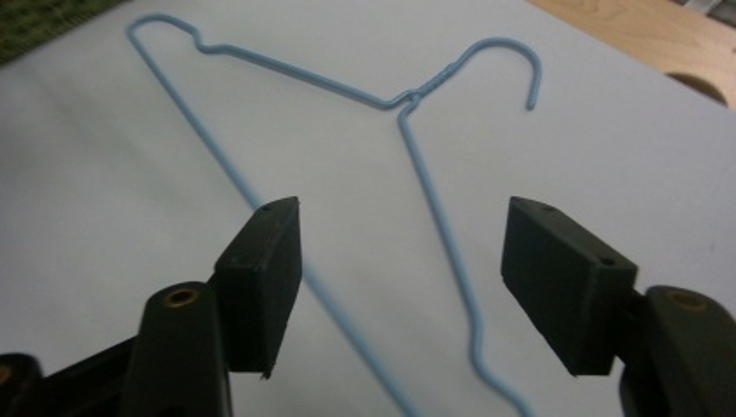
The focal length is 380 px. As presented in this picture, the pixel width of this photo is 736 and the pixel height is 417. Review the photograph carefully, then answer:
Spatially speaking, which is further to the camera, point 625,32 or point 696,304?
point 625,32

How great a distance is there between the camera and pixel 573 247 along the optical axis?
0.245 feet

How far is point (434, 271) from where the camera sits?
190 mm

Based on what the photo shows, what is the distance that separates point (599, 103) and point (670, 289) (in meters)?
0.20

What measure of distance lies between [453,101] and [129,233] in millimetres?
207

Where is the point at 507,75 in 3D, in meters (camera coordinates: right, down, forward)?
(0.091, -0.086, 0.243)

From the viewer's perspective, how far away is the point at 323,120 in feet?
0.78

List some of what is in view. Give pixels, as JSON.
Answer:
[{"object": "hanger", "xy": [422, 176]}]

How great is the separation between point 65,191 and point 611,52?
35.5 centimetres

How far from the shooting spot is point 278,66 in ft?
0.85

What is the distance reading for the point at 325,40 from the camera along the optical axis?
0.881ft

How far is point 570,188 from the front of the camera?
0.20 meters

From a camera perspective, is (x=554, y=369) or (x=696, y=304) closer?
(x=696, y=304)

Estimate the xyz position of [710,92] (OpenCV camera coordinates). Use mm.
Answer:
(225, -75, 246)

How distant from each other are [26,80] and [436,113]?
0.954 ft

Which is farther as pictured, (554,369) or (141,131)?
(141,131)

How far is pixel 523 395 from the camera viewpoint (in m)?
0.16

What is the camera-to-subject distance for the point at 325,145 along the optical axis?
22.9 centimetres
